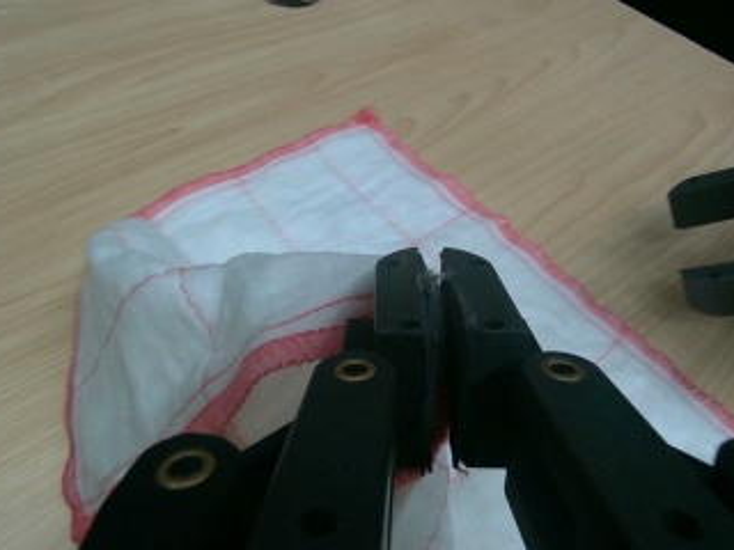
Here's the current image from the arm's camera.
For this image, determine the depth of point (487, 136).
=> 29.4 centimetres
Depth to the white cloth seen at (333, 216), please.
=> 24.3 centimetres
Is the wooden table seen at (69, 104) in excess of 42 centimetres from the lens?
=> nope
